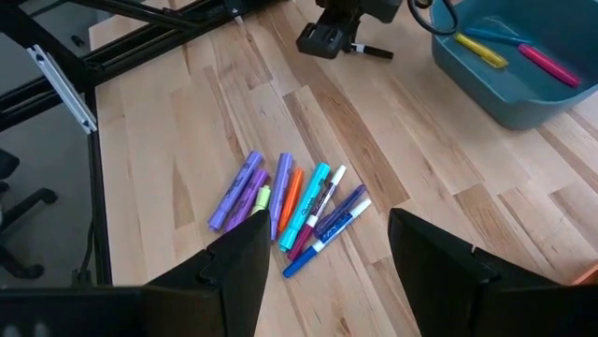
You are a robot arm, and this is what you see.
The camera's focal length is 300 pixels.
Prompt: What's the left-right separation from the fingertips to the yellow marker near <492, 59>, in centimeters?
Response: right: 24.9

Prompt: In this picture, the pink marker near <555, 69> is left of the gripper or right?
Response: right

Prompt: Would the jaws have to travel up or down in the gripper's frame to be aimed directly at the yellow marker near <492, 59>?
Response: up

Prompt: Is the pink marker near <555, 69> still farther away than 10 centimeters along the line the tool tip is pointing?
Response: yep

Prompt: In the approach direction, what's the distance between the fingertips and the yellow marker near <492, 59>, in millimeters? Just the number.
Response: 347

